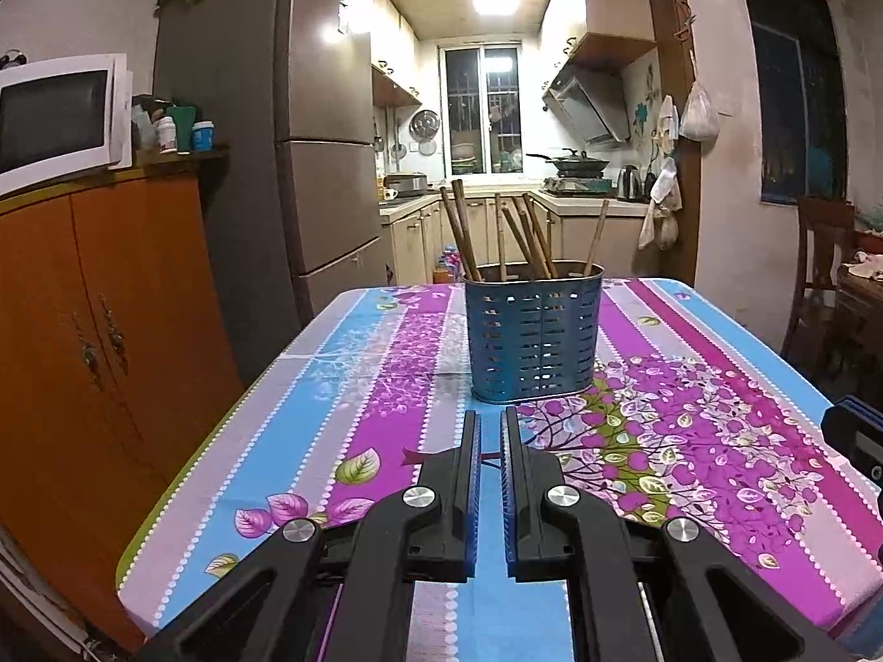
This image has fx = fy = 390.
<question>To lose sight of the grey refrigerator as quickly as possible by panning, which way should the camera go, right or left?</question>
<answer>Right.</answer>
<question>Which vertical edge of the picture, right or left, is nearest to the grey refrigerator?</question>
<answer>Left.</answer>
